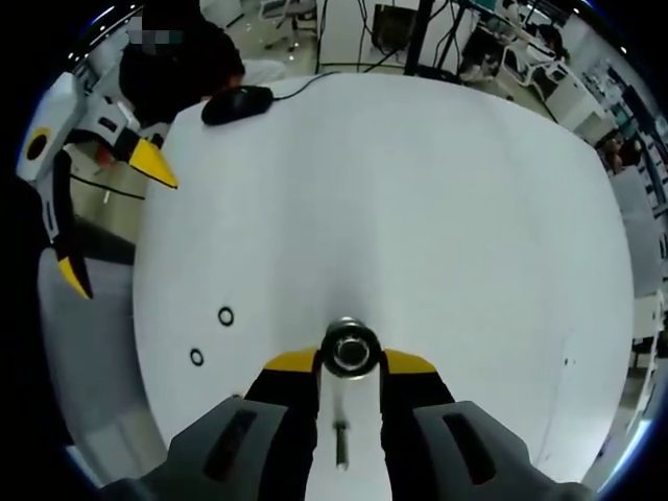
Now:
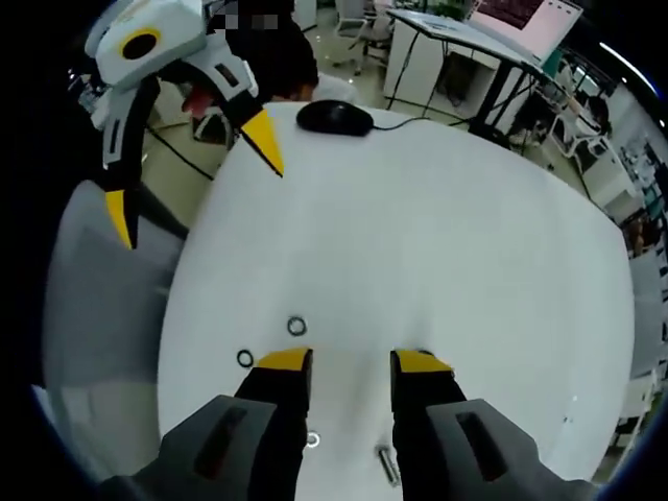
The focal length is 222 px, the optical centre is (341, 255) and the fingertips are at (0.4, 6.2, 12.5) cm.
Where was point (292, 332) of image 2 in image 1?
[224, 323]
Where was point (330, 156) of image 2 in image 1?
[237, 143]
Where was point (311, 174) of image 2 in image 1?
[221, 168]
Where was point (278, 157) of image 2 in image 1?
[169, 173]
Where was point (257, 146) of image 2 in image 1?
[146, 173]
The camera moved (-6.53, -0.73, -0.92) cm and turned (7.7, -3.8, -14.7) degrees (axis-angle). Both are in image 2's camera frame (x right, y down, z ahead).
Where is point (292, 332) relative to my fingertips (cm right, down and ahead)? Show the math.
Same point in image 1: (224, 323)
Lens distortion: too large to triangulate
Estimated depth ~ 18.7 cm
Right of the camera ~ -4.4 cm
Down from the camera ~ 6.9 cm
From the fingertips = (right, down, depth) - fingertips = (-4.4, 6.9, 18.7) - (0.4, 6.2, 12.5) = (-4.8, 0.7, 6.2) cm
Between the fingers? no
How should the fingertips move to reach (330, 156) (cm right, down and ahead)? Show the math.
Same point in image 1: (237, 143)
Lens distortion: too large to triangulate
Estimated depth ~ 26.0 cm
Right of the camera ~ -1.4 cm
Down from the camera ~ -12.5 cm
From the fingertips = (right, down, depth) - fingertips = (-1.4, -12.5, 26.0) - (0.4, 6.2, 12.5) = (-1.8, -18.7, 13.5) cm
Between the fingers? no
